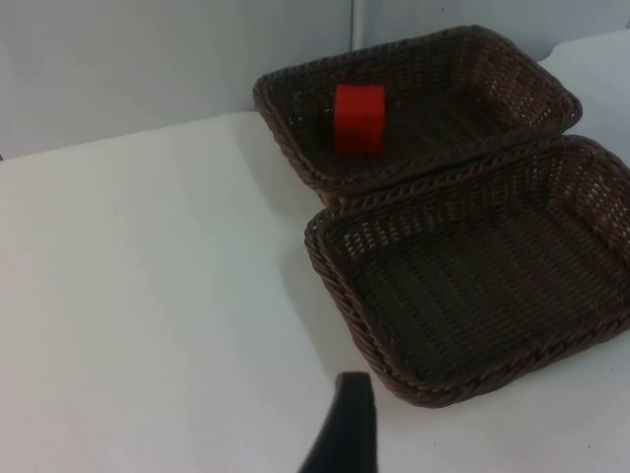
Hey, how wide's the red cube at (358, 118)?
Maybe 5.0 cm.
So how far away from us is the red cube at (358, 118) in this picture?
The red cube at (358, 118) sits about 58.5 cm away.
